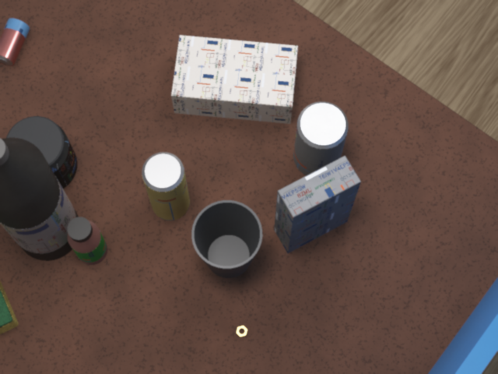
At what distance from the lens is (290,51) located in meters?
1.333

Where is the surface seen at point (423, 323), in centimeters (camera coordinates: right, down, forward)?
(23.2, 18.2, 127.4)

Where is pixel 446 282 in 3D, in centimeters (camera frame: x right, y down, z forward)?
(26.6, 12.9, 129.2)

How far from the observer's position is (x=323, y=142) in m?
1.225

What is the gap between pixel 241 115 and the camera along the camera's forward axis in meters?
1.354

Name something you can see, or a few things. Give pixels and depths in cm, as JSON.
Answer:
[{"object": "can", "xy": [166, 185], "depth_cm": 119.4}]

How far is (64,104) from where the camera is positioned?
137.4 cm

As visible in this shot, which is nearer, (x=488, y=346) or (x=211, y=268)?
(x=488, y=346)

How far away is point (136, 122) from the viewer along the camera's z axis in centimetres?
136.6

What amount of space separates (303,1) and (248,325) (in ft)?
4.101

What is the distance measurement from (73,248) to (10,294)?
0.128 meters

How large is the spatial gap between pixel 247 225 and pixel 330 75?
0.279 m

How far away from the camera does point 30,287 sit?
128.9cm

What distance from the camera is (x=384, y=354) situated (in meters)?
1.261

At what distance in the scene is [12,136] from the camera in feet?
4.123

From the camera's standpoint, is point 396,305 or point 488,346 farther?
point 396,305

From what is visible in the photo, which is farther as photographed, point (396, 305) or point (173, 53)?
point (173, 53)

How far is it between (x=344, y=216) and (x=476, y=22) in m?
1.207
